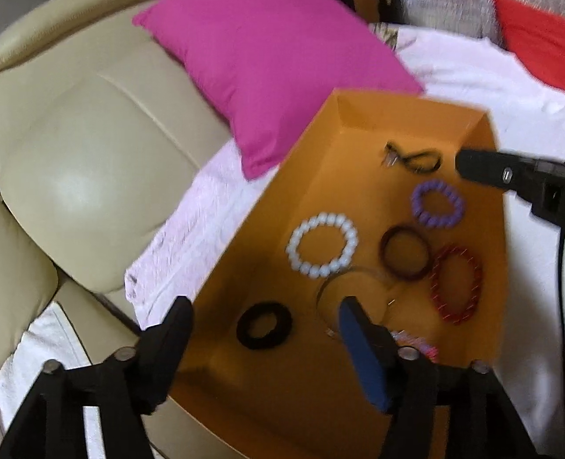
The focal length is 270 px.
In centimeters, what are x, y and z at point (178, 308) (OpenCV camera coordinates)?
(-4.0, 3.1, 9.6)

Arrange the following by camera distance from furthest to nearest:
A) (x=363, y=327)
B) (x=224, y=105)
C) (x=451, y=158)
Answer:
(x=224, y=105) → (x=451, y=158) → (x=363, y=327)

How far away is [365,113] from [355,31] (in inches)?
7.66

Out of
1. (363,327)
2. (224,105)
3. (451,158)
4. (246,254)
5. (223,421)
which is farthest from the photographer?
(224,105)

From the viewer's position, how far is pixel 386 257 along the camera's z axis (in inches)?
8.59

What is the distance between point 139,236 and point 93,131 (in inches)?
6.31

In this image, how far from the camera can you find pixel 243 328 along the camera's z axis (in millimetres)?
210

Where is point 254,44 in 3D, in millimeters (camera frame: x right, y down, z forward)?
(-31, -240, 290)

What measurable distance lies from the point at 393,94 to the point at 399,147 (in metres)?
0.07

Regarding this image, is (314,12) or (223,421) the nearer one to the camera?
(223,421)

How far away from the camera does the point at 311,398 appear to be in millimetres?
166

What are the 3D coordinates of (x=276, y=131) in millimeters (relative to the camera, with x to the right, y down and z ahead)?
(-6, -118, 311)

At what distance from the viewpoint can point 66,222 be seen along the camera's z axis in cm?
26.8

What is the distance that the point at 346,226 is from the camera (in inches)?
9.50

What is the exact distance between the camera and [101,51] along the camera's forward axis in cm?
32.9

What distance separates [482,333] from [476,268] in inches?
2.46

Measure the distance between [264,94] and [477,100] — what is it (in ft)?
1.35

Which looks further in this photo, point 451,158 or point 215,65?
point 215,65

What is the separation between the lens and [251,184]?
13.30 inches

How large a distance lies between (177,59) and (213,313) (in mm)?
384

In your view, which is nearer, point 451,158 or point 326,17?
point 451,158

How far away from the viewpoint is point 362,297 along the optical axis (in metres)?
0.20

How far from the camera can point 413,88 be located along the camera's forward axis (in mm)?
408
